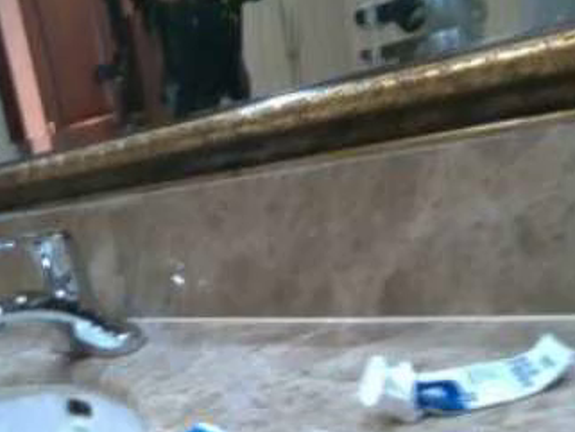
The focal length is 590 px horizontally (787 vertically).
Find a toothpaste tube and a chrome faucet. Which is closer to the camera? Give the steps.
Toothpaste tube: at (409, 395), depth ≈ 41.7 cm
Chrome faucet: at (67, 302), depth ≈ 66.2 cm
Comparison: 41.7 < 66.2
Closer to the camera: toothpaste tube
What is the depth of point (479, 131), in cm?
49.4
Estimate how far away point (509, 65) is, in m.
0.457
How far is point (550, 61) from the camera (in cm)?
44.3
